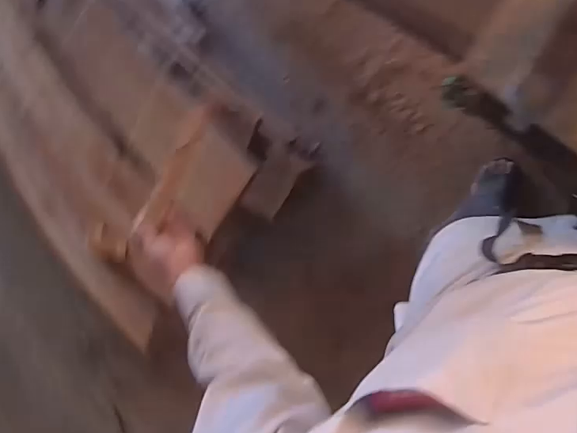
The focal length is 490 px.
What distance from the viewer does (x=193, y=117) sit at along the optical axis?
4.631 feet

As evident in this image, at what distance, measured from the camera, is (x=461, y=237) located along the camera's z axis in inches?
24.61

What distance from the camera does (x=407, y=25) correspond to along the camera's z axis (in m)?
0.627

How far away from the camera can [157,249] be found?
78.3cm

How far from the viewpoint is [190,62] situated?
150.9 cm

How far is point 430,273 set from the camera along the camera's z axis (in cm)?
61.5

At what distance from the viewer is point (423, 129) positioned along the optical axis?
4.839 ft
